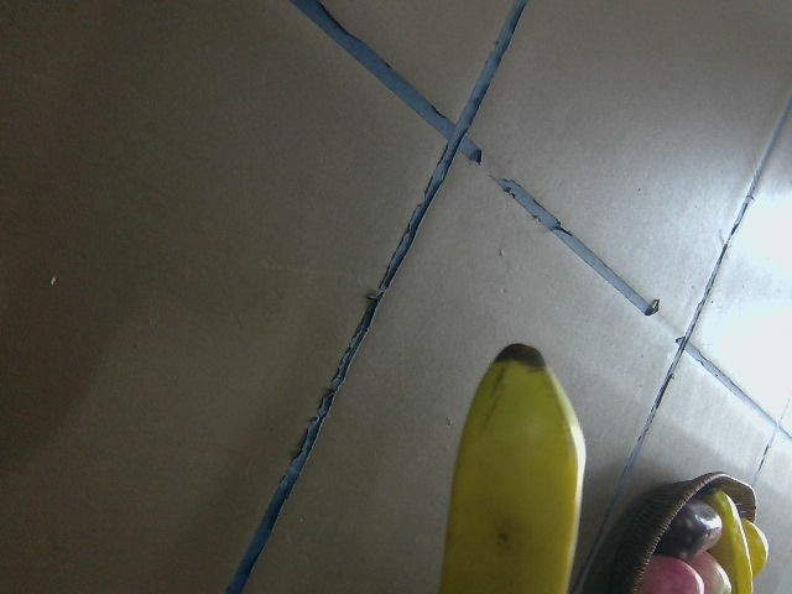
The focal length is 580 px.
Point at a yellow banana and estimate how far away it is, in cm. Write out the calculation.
Location: (521, 458)
Edges: (457, 466), (581, 480)
Apparent size = sqrt((581 - 457)**2 + (480 - 466)**2) = 125 px
True size ~ 2.6 cm
Distance from the camera = focal length * true size / apparent size = 580 * 2.6 / 125 = 12.1 cm
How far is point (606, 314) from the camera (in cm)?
50.2
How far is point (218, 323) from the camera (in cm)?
28.7
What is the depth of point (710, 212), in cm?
57.1
